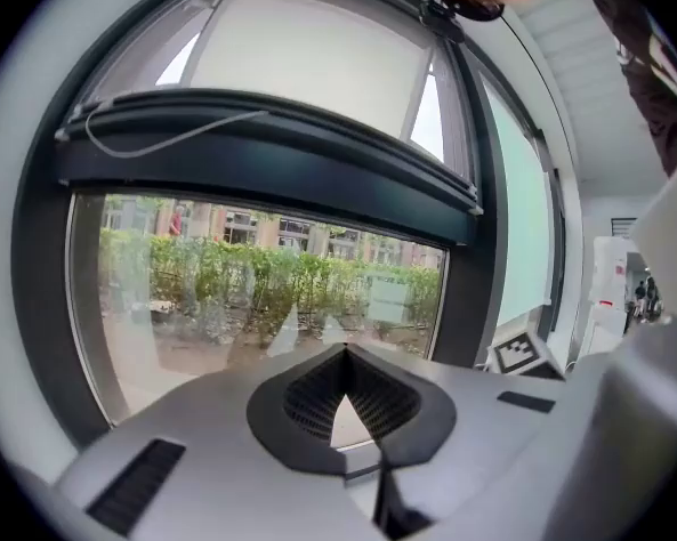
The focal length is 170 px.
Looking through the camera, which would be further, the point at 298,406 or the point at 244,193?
the point at 244,193

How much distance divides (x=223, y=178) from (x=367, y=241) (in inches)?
9.88

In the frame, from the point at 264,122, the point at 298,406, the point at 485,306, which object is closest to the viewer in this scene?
the point at 298,406

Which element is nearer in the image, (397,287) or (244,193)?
(244,193)

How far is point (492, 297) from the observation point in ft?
0.92

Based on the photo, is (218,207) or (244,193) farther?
(218,207)

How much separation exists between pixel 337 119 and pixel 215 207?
0.745 feet

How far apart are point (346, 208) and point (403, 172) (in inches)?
4.00

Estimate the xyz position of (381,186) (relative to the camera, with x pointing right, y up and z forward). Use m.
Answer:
(0.060, 0.116, 0.219)

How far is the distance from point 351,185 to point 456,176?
217 mm

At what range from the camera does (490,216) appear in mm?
276

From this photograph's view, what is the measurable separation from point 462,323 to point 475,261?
0.14m

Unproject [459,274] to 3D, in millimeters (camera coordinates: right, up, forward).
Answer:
(282, -12, 352)

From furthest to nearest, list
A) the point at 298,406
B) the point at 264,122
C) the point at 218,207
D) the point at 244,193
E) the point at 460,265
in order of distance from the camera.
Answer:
the point at 460,265 → the point at 218,207 → the point at 244,193 → the point at 264,122 → the point at 298,406

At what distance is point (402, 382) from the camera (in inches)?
2.48

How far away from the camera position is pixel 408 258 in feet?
1.16

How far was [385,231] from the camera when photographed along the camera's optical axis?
11.91 inches

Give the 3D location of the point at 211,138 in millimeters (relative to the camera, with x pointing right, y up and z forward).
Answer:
(-146, 148, 140)

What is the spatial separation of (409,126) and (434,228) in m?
0.49

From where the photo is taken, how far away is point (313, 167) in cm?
18.6

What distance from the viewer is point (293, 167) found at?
179 mm

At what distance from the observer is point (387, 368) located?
76 millimetres

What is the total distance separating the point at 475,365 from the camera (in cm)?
29.9
